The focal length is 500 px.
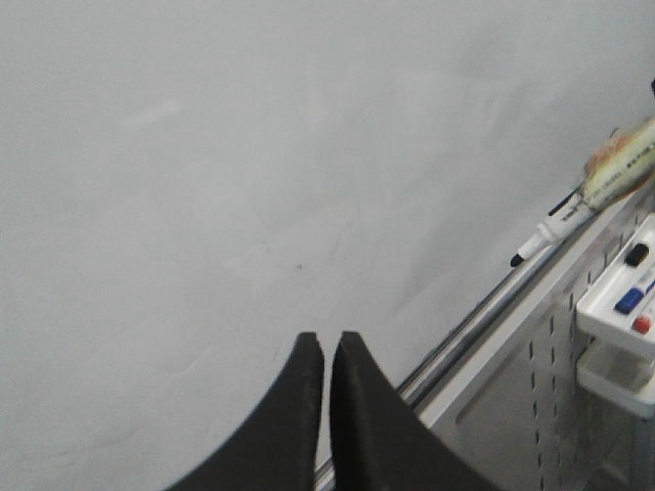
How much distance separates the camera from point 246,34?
210 millimetres

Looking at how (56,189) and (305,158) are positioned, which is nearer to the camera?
(56,189)

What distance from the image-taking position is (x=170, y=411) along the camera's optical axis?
21.4 centimetres

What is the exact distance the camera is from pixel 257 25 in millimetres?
212

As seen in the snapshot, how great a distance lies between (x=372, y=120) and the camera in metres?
0.258

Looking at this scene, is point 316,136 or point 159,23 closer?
point 159,23

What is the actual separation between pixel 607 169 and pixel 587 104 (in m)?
0.233

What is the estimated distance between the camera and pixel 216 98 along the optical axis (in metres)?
0.207

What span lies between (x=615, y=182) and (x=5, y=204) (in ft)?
0.789

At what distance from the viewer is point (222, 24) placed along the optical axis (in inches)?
7.99

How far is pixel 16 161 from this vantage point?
0.168 meters

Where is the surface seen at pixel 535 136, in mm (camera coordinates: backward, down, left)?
(-372, -65, -152)

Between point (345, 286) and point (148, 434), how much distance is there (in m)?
0.115

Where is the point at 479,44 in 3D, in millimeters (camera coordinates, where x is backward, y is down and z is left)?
(-304, -108, -90)

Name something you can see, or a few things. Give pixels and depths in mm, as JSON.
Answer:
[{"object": "whiteboard", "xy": [256, 153], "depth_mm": 221}, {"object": "marker pen", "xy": [594, 195], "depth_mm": 229}, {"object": "white tray", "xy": [618, 321], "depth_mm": 510}]

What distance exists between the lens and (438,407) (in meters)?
0.362

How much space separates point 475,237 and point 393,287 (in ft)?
0.274

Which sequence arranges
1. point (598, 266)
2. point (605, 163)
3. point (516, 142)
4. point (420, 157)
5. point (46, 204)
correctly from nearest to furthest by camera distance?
point (46, 204), point (605, 163), point (420, 157), point (516, 142), point (598, 266)
